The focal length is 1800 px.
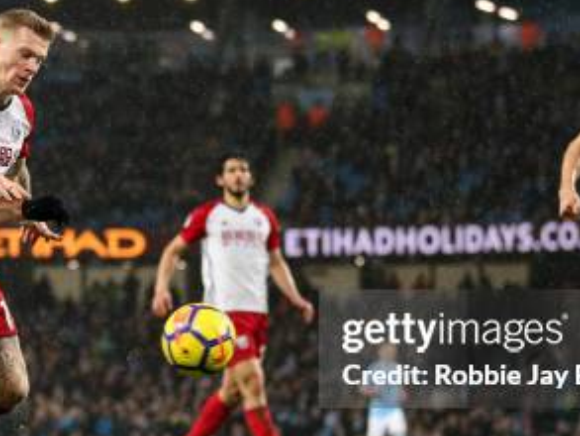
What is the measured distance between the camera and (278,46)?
127 ft

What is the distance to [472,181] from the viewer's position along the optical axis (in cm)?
3340

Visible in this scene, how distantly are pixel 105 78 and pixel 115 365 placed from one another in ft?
25.8

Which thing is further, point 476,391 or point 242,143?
point 242,143

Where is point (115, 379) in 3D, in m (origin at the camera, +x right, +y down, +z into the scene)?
(-3.10, 2.88, 32.03)

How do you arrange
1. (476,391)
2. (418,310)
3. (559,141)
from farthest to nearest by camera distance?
(559,141) > (418,310) > (476,391)

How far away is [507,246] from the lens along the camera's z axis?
102 ft

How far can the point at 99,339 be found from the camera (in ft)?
109

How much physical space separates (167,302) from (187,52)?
2598cm

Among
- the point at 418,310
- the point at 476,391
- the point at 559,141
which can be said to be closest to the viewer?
the point at 476,391

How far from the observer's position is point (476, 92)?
1385 inches

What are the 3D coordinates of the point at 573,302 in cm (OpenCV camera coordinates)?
(417, 124, 2682)

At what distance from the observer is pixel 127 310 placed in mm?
33933

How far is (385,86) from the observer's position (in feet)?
119

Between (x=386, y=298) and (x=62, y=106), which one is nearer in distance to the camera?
(x=386, y=298)

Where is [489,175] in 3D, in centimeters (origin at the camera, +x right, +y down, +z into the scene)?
(365, -78, 3316)

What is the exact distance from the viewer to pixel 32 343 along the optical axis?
108ft

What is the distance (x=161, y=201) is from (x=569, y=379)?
11717mm

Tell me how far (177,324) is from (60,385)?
20361 mm

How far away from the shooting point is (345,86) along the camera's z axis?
37.1m

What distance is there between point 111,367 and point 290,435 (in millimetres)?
4593

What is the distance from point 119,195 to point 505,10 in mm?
9971
